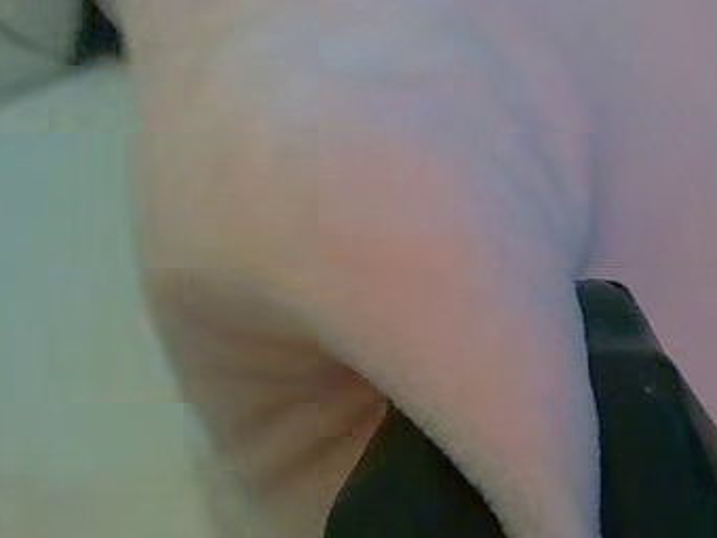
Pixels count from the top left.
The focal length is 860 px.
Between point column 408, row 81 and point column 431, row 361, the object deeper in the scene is point column 408, row 81.
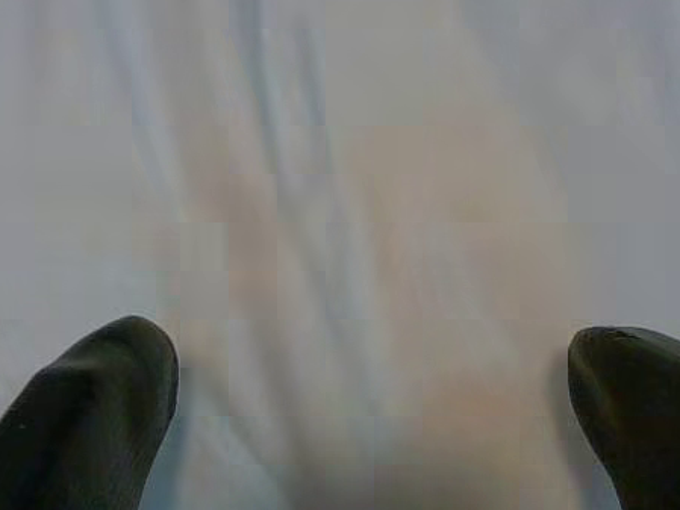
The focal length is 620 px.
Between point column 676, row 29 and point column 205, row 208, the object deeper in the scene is point column 676, row 29.
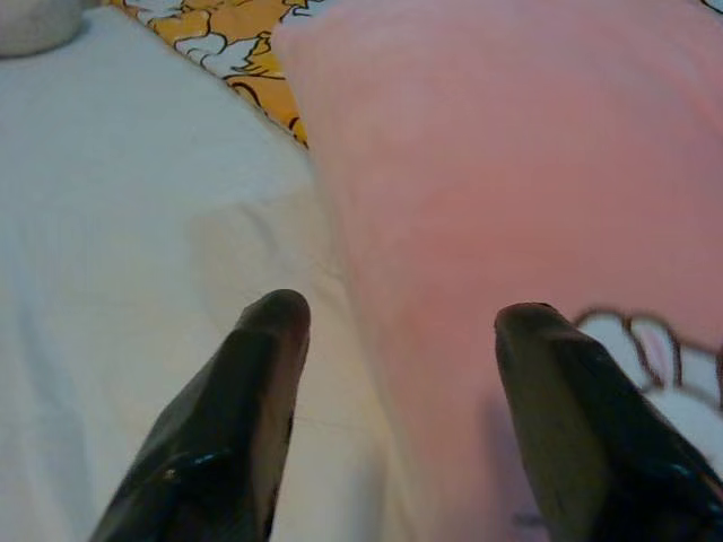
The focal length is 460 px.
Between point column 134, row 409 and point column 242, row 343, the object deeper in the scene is point column 134, row 409.
